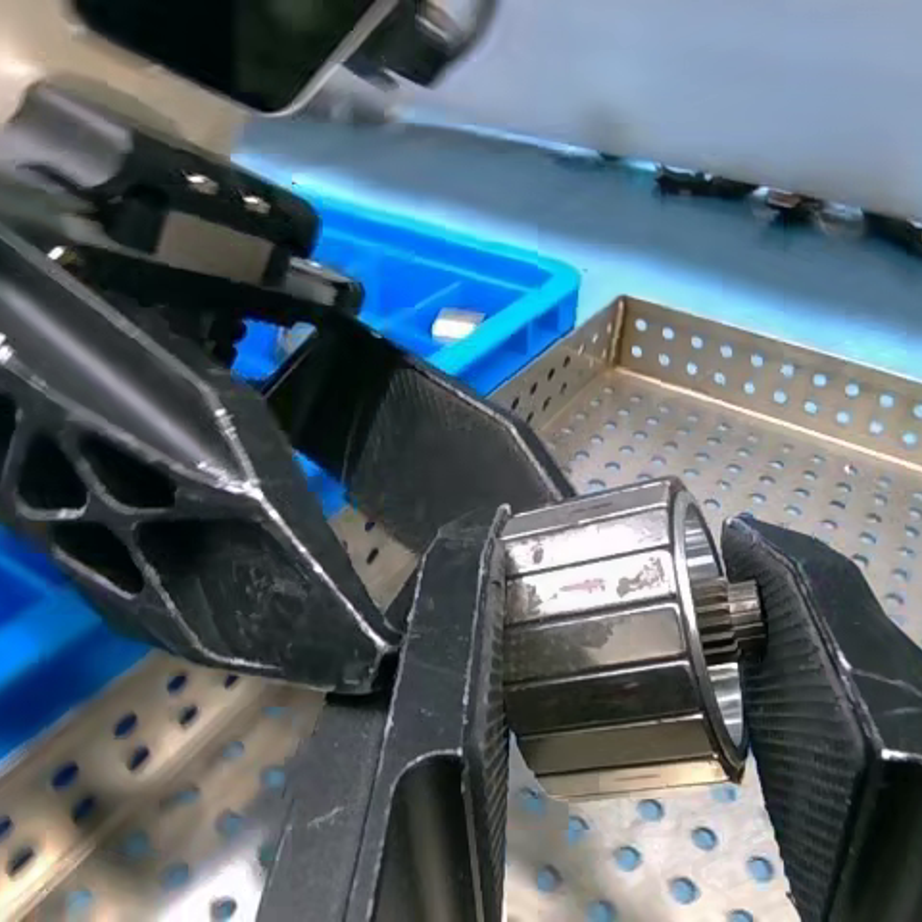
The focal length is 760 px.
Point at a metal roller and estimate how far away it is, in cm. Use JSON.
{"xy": [629, 632], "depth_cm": 8.1}
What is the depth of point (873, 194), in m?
0.57
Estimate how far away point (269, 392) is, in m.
0.14
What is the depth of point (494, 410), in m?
0.13
